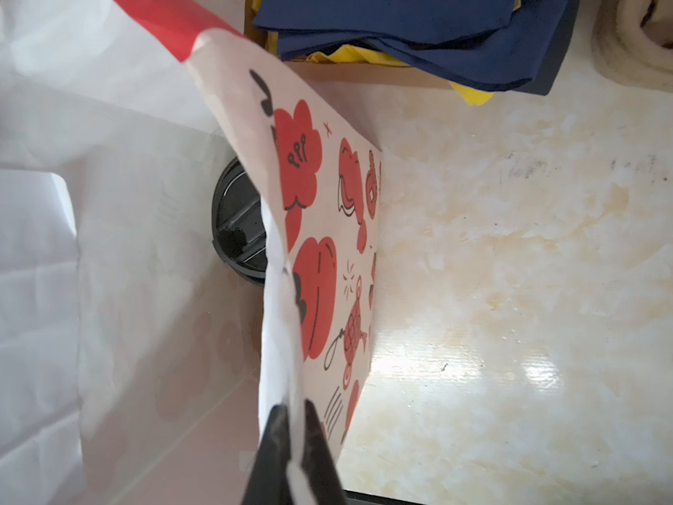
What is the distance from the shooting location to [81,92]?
4.84 inches

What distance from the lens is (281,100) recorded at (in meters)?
0.105

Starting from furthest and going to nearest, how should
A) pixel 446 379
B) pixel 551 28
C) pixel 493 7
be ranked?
pixel 446 379, pixel 493 7, pixel 551 28

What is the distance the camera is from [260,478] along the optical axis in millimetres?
68

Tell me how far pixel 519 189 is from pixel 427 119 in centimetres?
9.4

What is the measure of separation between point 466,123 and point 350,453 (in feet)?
1.079

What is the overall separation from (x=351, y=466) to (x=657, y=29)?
0.420 metres

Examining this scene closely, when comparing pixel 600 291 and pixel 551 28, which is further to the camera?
pixel 600 291

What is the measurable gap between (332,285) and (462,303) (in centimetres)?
20.0

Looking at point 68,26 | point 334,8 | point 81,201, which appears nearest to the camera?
point 68,26

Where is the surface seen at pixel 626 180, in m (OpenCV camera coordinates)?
(0.215, -0.052, 0.278)

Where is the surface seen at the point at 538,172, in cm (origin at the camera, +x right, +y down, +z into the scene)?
(16.1, -6.3, 29.0)

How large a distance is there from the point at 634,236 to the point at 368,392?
25.2cm

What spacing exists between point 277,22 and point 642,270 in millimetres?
338

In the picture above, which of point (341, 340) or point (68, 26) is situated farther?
point (341, 340)

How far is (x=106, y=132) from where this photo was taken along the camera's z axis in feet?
0.495

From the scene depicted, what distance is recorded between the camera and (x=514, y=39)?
0.686 ft

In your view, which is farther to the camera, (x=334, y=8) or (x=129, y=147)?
(x=334, y=8)

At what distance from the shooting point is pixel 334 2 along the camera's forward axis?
0.821ft

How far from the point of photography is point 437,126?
0.988 ft

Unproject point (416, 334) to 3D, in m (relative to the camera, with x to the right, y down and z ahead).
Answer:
(0.074, 0.072, 0.333)

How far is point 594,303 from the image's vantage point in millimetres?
295

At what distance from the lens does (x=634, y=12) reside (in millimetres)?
201
